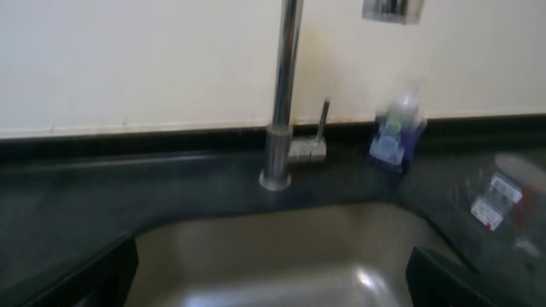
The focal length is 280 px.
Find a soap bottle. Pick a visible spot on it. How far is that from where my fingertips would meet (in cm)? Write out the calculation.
Where the fingertips would meet: at (272, 255), depth: about 9.7 cm
Soap bottle: at (401, 124), depth: about 43.4 cm
Forward = object depth - fingertip depth = 43.4 - 9.7 = 33.7 cm
Right of the fingertips: about 20.2 cm
Down from the fingertips: about -8.5 cm
Straight-line distance = sqrt(forward^2 + right^2 + down^2) = sqrt(33.7^2 + 20.2^2 + (-8.5)^2) = 40.2 cm
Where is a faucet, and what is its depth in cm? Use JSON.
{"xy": [302, 149], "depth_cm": 40.1}
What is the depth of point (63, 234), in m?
0.336
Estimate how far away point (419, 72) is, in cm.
50.0
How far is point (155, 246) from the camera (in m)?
0.362
